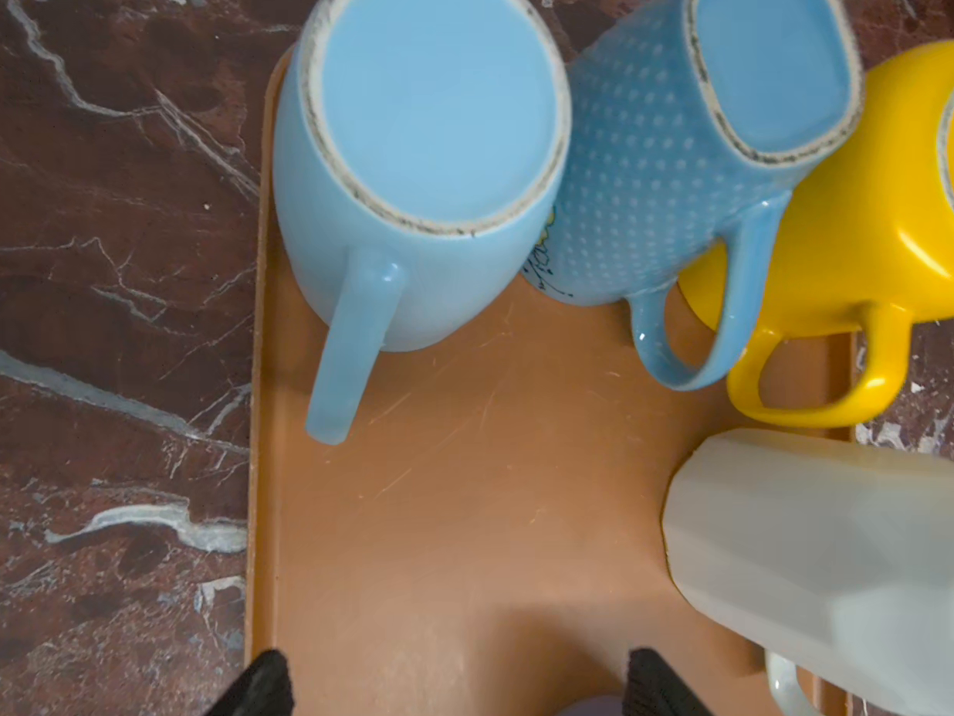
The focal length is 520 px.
The side of the image the light-blue mug located at (x=715, y=88) must move toward to reach the white mug located at (x=901, y=577) is the right.
Sliding the white mug located at (x=901, y=577) over to the light-blue mug located at (x=715, y=88) would move it in the image in this vertical direction: up.
